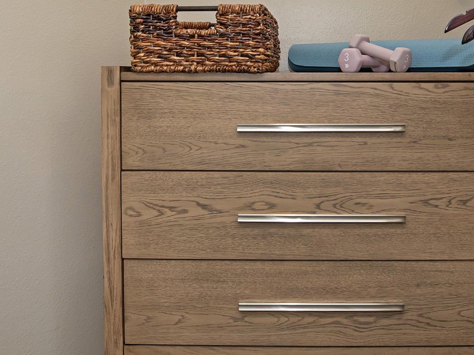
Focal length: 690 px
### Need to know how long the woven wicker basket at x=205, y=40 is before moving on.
0.34 meters

